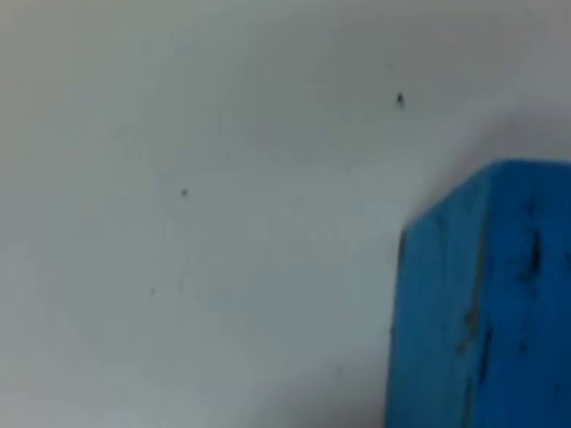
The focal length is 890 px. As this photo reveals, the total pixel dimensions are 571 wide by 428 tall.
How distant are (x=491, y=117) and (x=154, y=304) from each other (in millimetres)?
55

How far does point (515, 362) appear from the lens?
3.48 inches

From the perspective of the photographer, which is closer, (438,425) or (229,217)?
(438,425)

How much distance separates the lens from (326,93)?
0.132 metres

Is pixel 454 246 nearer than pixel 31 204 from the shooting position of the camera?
Yes

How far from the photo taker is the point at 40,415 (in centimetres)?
12.2

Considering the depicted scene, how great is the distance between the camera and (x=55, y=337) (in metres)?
0.123

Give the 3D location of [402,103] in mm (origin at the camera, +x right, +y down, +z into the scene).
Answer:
(17, -16, 133)

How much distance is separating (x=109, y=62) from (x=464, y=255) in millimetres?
62

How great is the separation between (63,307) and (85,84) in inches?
1.27

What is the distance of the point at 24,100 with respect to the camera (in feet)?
0.421

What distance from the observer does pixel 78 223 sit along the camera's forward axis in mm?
126

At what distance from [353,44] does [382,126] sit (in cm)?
1.3

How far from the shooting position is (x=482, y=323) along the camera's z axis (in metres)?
0.089

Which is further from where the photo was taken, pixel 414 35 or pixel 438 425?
pixel 414 35

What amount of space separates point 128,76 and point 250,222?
0.089ft

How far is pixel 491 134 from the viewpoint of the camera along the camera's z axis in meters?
0.133

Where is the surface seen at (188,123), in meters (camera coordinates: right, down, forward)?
(-0.014, -0.013, 0.130)

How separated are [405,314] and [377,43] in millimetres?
40

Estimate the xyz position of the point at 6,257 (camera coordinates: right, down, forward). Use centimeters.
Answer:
(-3.9, 0.6, 12.5)

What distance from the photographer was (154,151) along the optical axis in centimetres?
12.9
